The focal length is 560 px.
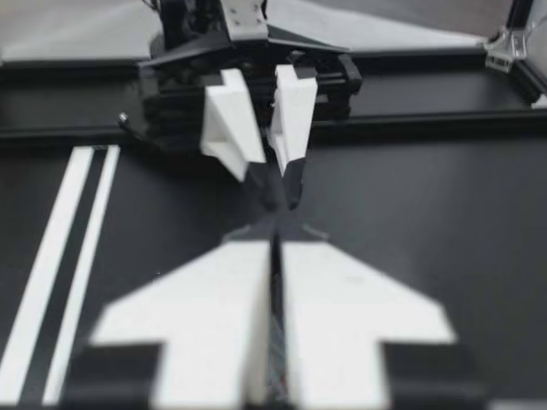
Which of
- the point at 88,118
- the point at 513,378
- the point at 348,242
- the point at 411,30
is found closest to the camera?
the point at 513,378

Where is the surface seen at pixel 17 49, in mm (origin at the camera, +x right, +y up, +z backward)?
(-349, 213, -755)

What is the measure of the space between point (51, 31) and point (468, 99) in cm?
57.8

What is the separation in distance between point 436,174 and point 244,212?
204 mm

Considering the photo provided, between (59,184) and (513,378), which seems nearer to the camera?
(513,378)

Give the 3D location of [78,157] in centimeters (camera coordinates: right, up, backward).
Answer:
(-20.3, 4.9, -57.5)

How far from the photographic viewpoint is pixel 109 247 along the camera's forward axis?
18.96 inches

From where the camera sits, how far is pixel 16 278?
1.488 feet

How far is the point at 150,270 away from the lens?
463mm

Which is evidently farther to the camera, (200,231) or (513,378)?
(200,231)

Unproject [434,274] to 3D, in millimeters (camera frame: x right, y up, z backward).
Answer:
(135, -59, -466)

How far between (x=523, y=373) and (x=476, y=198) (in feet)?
0.630

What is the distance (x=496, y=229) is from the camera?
50.8 cm

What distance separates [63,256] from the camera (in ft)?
1.550

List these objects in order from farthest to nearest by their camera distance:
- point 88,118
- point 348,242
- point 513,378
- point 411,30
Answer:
point 411,30 > point 88,118 > point 348,242 > point 513,378

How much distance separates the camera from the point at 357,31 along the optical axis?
0.820 meters

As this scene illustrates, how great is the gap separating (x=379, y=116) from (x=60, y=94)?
38.1 centimetres

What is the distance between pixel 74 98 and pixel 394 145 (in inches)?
14.92

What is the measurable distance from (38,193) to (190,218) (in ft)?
0.504

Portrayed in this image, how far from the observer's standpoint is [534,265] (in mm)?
476

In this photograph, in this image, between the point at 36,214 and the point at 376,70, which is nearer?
the point at 36,214

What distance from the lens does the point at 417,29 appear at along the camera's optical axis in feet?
2.724

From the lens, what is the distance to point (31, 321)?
42.2 centimetres
